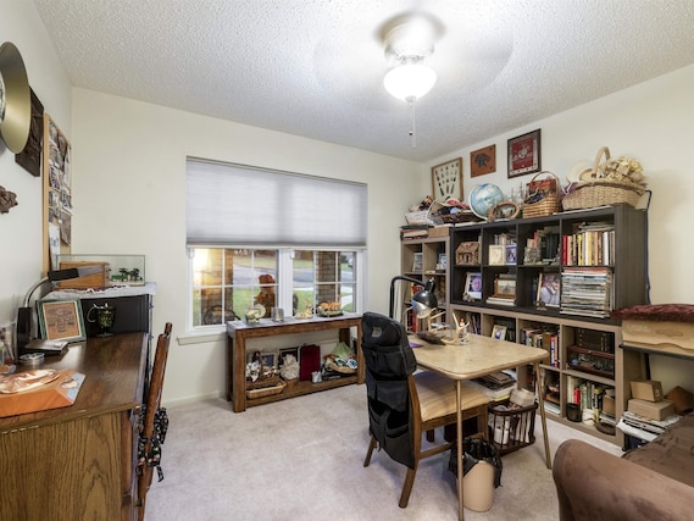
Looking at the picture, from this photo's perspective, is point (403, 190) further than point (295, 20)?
Yes

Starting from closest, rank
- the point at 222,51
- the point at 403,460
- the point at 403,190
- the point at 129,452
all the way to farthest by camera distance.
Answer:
1. the point at 129,452
2. the point at 403,460
3. the point at 222,51
4. the point at 403,190

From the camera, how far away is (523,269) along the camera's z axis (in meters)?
2.94

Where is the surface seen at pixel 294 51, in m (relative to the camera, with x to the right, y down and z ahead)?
(-0.32, -1.28, 2.07)

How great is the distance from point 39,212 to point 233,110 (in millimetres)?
1605

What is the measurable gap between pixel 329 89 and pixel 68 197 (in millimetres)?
2028

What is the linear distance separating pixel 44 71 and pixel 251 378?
2524 millimetres

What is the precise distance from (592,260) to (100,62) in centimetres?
365

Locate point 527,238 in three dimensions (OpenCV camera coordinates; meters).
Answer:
(1.62, -0.20, 2.93)

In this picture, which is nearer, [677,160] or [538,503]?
[538,503]

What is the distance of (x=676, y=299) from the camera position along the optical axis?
222 cm

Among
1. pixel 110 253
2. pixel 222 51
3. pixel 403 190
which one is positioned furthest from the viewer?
pixel 403 190

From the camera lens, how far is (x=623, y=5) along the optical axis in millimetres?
1626

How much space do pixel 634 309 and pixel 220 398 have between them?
129 inches

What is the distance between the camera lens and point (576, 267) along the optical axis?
2.44 meters

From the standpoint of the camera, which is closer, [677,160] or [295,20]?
[295,20]

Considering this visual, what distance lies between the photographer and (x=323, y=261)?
149 inches

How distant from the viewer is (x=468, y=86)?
2.40 metres

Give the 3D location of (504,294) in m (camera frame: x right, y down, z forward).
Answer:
(1.49, 0.32, 3.09)

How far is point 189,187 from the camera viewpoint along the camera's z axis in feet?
9.93

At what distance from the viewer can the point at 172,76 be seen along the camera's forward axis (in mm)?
2414

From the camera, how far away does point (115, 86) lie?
2577 mm

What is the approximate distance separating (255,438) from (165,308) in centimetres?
134
